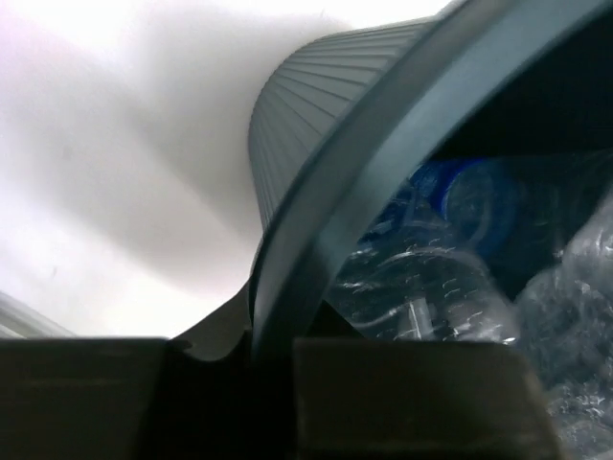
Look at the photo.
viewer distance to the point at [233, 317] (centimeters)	9.1
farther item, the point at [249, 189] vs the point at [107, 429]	point at [249, 189]
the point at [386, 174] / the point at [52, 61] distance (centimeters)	27.5
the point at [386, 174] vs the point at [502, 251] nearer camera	point at [386, 174]
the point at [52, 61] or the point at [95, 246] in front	point at [52, 61]
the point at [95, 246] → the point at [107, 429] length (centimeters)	31.2
